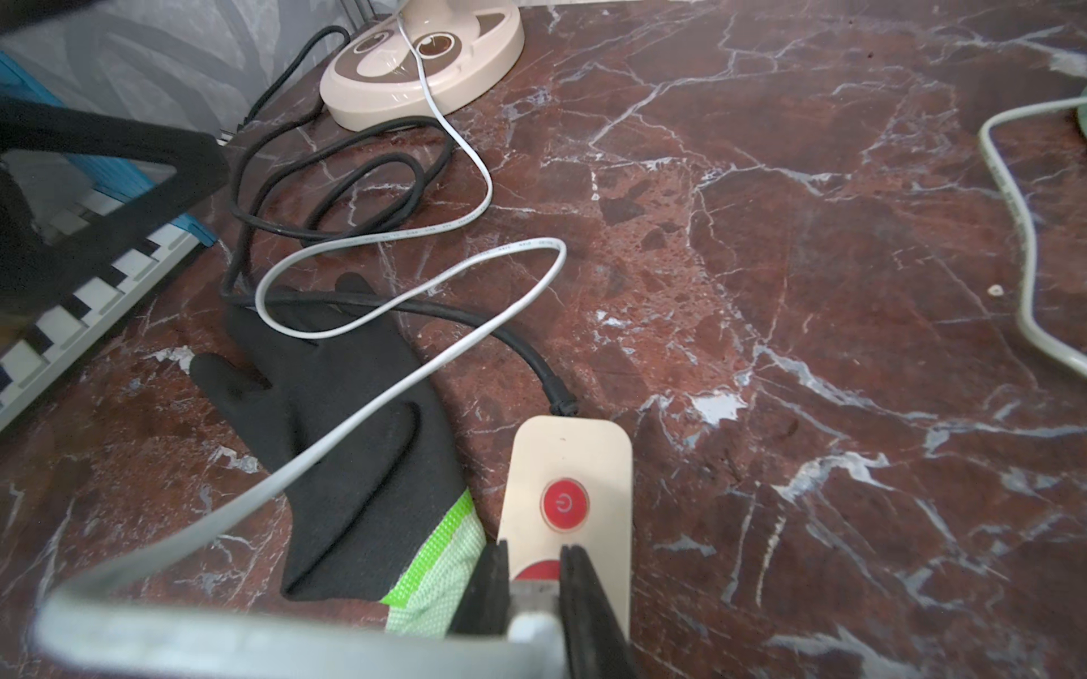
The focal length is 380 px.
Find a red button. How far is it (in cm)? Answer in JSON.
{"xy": [564, 504], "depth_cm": 13.5}
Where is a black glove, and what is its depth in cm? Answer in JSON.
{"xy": [360, 478], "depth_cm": 16.9}
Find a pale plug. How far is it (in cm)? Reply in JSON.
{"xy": [532, 594], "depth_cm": 7.9}
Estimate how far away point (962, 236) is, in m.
0.18
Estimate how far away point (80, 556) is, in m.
0.20
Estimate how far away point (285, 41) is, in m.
0.51
